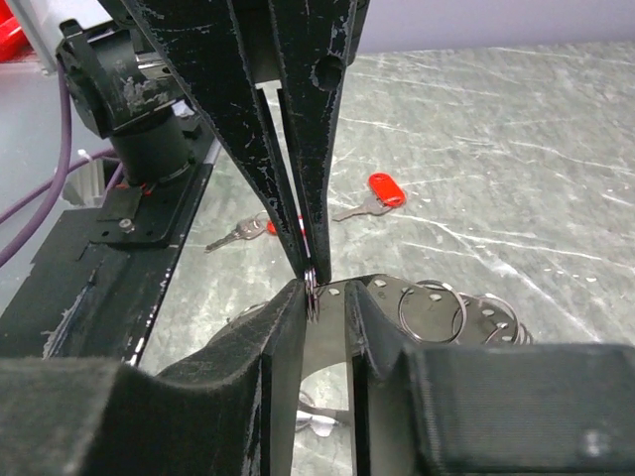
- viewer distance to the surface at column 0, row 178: 47.3 centimeters
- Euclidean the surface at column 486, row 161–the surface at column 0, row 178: 50.5 centimeters
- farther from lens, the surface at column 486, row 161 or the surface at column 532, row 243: the surface at column 486, row 161
